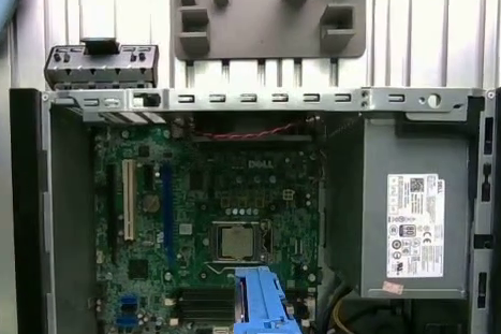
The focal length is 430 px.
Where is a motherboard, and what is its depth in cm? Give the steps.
Position in the image: (192, 208)
Edge pixels: (96, 236), (318, 233)
Span in the image = √((318 − 96)² + (236 − 233)²) = 222 px
Physical span ≈ 24.4 cm
Depth = focal length × physical span / span in the image = 430 × 24.4 / 222 = 47.3 cm
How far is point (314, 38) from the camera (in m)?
0.457
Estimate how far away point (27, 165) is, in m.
0.307
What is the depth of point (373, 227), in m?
0.318
